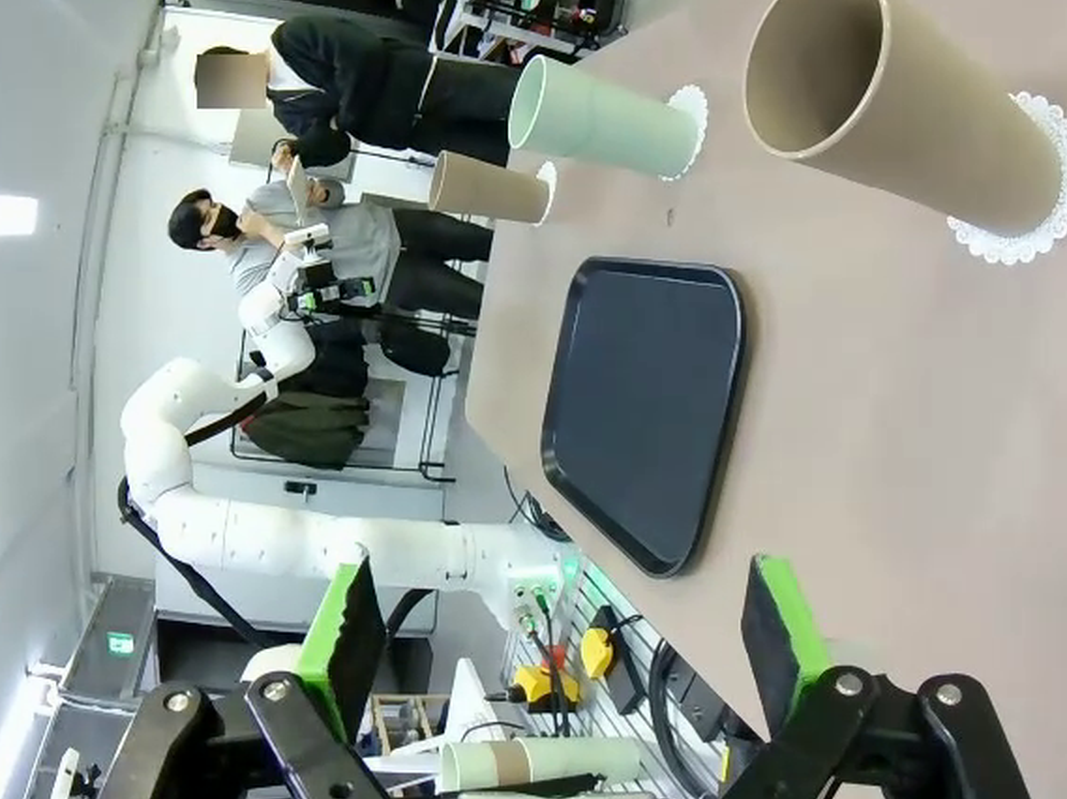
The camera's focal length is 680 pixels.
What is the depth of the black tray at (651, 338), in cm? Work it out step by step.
True span ≈ 26.5 cm
Edges: (615, 541), (667, 262)
Span in the image = sqrt((667 - 615)^2 + (541 - 262)^2) = 284 px
Depth = focal length * true span / span in the image = 680 * 26.5 / 284 = 63.5 cm
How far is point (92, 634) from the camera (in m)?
3.686
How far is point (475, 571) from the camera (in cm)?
103.1
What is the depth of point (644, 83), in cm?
69.7
